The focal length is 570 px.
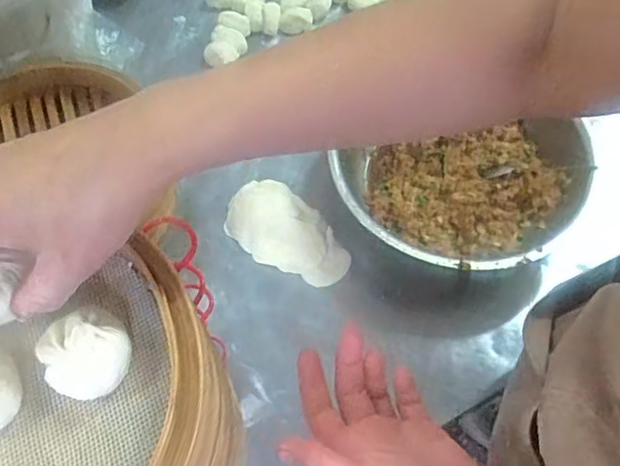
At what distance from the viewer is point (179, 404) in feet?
0.887

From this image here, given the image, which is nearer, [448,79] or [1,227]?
[1,227]

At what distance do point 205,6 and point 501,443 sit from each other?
67.5cm

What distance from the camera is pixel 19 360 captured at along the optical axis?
0.979ft

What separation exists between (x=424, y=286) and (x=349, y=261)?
0.285 ft

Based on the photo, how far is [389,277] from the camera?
64.5 cm

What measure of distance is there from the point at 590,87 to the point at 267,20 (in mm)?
616

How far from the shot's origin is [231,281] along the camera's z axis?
0.630m

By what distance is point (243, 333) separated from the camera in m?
0.598

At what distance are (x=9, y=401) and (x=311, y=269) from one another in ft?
1.266

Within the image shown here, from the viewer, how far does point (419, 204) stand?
24.87 inches

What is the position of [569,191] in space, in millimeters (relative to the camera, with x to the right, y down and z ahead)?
(280, -45, 627)

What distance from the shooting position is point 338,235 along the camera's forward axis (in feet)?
2.148

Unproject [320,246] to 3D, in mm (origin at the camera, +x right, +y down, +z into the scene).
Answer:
(12, 15, 641)

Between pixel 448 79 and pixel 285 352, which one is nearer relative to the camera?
pixel 448 79

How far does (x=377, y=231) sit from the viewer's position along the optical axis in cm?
56.0

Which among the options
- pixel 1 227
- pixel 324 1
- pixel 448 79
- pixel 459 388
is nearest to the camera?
pixel 1 227

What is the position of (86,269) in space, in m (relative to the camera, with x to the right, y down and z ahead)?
(-0.103, 0.017, 0.258)

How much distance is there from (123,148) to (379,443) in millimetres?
229

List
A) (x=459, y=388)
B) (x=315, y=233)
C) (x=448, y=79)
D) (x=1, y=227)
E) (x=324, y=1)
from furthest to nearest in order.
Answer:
1. (x=324, y=1)
2. (x=315, y=233)
3. (x=459, y=388)
4. (x=448, y=79)
5. (x=1, y=227)

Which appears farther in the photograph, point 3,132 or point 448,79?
point 3,132

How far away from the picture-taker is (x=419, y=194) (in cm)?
63.0

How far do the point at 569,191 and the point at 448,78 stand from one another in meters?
0.422
